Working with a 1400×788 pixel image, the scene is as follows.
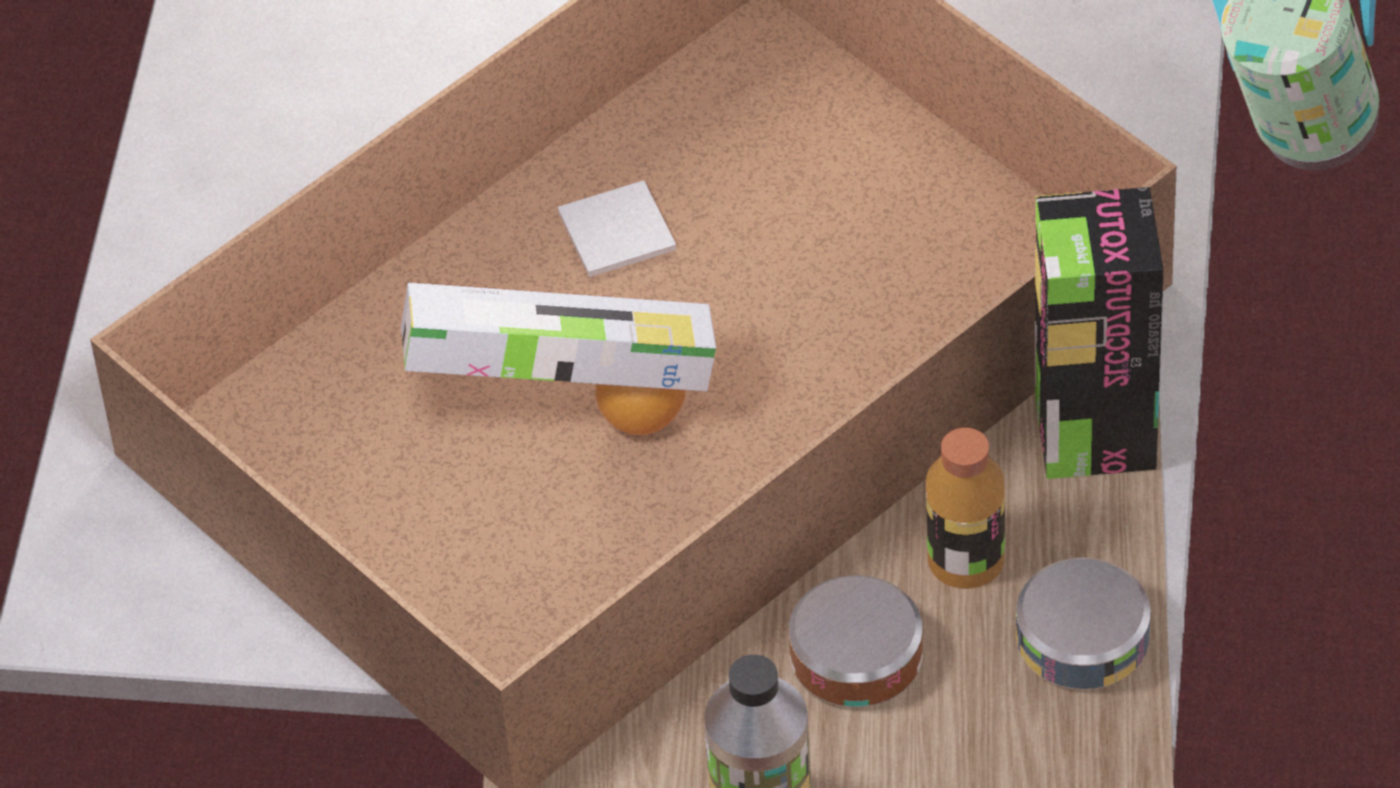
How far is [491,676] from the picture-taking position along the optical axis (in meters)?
3.137

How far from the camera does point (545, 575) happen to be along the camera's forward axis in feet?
10.932

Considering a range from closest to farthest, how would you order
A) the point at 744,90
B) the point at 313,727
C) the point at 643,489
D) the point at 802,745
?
the point at 802,745 → the point at 643,489 → the point at 744,90 → the point at 313,727

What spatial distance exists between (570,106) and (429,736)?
0.670 m

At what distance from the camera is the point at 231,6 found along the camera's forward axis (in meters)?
3.677

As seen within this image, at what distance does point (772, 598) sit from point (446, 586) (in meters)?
0.212

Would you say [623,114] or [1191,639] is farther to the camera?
[1191,639]

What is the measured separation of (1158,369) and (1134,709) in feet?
0.722

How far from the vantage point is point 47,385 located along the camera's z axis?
168.18 inches

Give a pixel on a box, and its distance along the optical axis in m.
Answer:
[1098, 331], 3.253 m

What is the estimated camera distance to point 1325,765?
396.8cm

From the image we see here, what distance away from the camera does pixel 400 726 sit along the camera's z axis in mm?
4033

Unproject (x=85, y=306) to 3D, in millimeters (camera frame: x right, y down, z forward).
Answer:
(-420, -60, 3503)

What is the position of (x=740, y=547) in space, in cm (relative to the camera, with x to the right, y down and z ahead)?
(2.6, 9.7, 324.4)

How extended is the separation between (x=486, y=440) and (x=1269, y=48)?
578mm

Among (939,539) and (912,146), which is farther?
(912,146)

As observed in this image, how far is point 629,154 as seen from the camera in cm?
356.2

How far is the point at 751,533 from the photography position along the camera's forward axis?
3.244m
